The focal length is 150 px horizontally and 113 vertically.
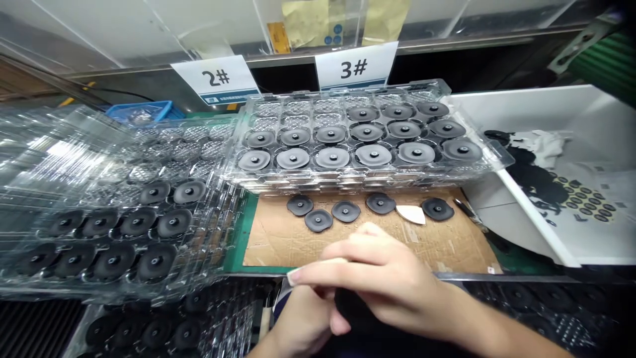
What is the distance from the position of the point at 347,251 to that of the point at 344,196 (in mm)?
273

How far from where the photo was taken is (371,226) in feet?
0.521

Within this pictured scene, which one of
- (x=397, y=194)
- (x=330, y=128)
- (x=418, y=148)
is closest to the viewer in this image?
(x=418, y=148)

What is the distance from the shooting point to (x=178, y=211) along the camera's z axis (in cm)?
28.0

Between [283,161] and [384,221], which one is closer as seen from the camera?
[283,161]

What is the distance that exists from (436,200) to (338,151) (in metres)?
0.279

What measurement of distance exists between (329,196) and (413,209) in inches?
7.56

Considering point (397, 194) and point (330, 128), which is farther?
point (397, 194)

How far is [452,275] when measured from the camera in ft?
0.966

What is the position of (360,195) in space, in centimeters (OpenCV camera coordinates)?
(11.2, 5.6, 38.5)

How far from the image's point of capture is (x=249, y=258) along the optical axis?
32.7 centimetres

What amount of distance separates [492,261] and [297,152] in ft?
1.542

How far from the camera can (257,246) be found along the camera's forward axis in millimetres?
340

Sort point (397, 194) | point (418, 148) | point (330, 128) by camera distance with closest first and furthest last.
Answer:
1. point (418, 148)
2. point (330, 128)
3. point (397, 194)

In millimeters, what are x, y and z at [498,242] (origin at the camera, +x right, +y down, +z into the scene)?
(366, 170, 307)

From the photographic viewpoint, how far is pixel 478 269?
29.4 cm

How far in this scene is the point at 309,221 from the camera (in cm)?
35.0

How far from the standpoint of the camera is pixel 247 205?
40.0 cm

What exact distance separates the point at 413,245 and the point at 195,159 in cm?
54.7

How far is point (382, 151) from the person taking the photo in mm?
280

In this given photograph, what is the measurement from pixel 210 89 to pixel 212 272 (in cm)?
66.9

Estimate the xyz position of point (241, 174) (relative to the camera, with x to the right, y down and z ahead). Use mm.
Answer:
(-154, -13, 322)

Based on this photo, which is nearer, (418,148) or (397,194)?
(418,148)
